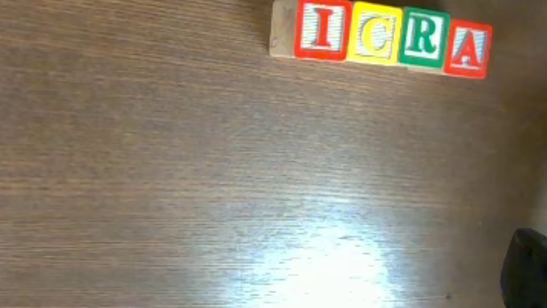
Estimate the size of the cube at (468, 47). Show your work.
True size ≈ 3.1 cm
Opposite edges: (464, 78), (472, 22)
Apparent size = √((472 − 464)² + (78 − 22)²) = 57 px
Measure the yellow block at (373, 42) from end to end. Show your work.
True size ≈ 2.9 cm
Opposite edges: (371, 63), (378, 6)
Apparent size = √((378 − 371)² + (63 − 6)²) = 57 px
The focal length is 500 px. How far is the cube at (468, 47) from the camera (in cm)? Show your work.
Depth = focal length × true size ÷ apparent size = 500 × 3.1 ÷ 57 = 27.2 cm
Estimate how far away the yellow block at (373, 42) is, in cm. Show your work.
Depth = focal length × true size ÷ apparent size = 500 × 2.9 ÷ 57 = 25.4 cm
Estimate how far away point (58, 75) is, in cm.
23.5
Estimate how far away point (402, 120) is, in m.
0.300
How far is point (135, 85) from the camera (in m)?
0.247
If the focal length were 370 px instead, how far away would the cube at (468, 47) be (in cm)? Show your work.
Depth = focal length × true size ÷ apparent size = 370 × 3.1 ÷ 57 = 20.1 cm
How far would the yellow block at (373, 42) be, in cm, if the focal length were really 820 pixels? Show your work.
Depth = focal length × true size ÷ apparent size = 820 × 2.9 ÷ 57 = 41.7 cm
